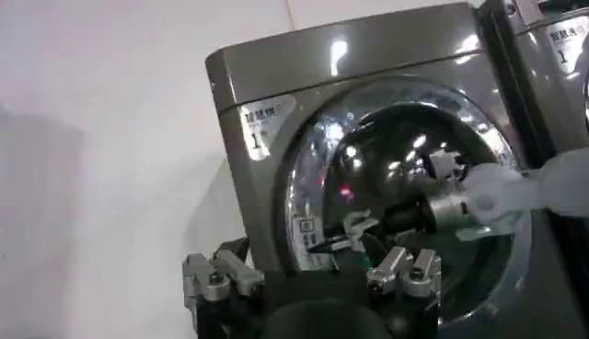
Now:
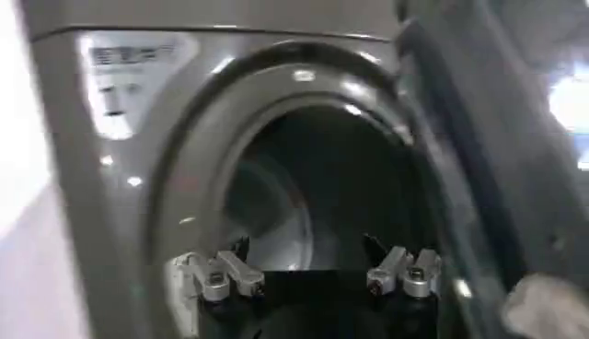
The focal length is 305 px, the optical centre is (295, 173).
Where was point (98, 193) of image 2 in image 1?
[251, 191]
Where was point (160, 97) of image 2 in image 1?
[278, 135]
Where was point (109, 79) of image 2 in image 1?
[253, 129]
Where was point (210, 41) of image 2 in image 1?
[304, 95]
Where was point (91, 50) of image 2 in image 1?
[244, 115]
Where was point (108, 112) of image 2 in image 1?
[253, 147]
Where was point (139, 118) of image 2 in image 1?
[268, 148]
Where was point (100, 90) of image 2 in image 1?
[249, 137]
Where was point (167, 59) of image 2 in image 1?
[280, 112]
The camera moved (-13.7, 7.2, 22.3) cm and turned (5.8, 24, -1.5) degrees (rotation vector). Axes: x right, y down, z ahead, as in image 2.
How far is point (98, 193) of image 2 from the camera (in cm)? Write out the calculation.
Same point in image 1: (251, 191)
Lens distortion: small
Without the rotation = (251, 191) rotated by (-5.8, -24, 1.5) degrees = (100, 225)
Parallax in y = 225 - 193 = 32 px
Pixels from centre = 225 - 173 = 52 px
Depth = (focal length × move down - pixels from centre × move ahead) / parallax = (305 × 7.2 - 52 × 22.3) / 32 = (2196 - 1159.6) / 32 = 1036.4 / 32 = 32.4 cm
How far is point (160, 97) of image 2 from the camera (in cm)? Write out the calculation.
Same point in image 1: (278, 135)
Lens distortion: small
Without the rotation = (278, 135) rotated by (-5.8, -24, 1.5) degrees = (140, 162)
Parallax in y = 162 - 97 = 65 px
Pixels from centre = 162 - 173 = -11 px
Depth = (focal length × move down - pixels from centre × move ahead) / parallax = (305 × 7.2 - (-11) × 22.3) / 65 = (2196 - (-245.3)) / 65 = 2441.3 / 65 = 37.6 cm
